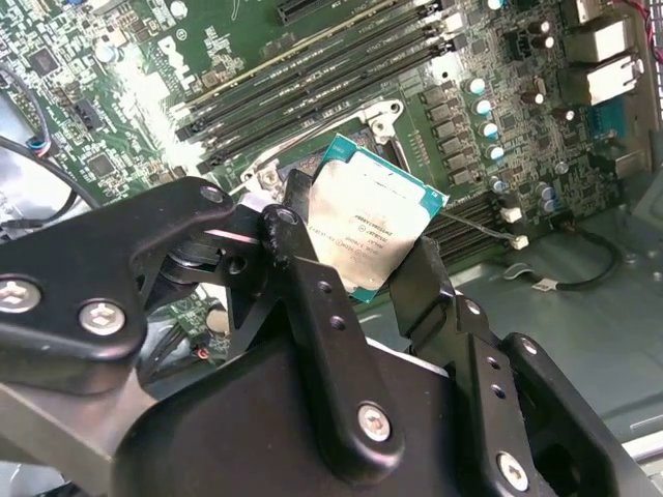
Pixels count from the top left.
Input: The cpu at (373, 233) or the spot at (569, 241): which one is farther away from the camera?
Output: Between the cpu at (373, 233) and the spot at (569, 241), the more distant from the lens is the spot at (569, 241).
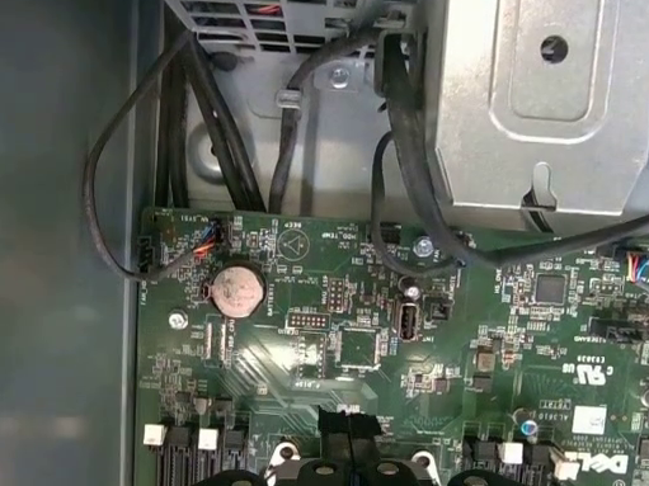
Input: The metal drive cage at (549, 71) or the coin battery at (234, 289): which one is farther away from the camera?
Output: Between the metal drive cage at (549, 71) and the coin battery at (234, 289), the more distant from the lens is the coin battery.
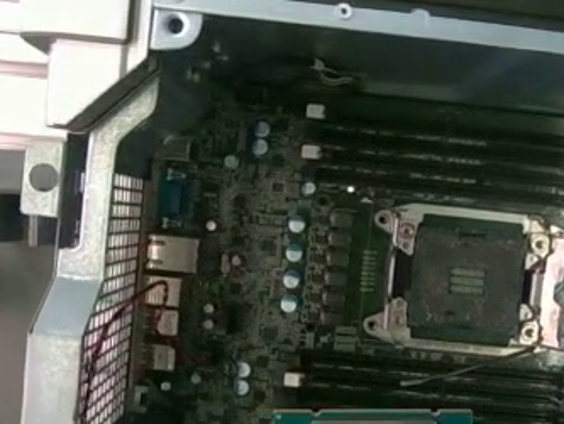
Input: The spot at (85, 160) or the spot at (293, 136): which one is farther away from the camera?
Output: Between the spot at (85, 160) and the spot at (293, 136), the more distant from the lens is the spot at (293, 136).
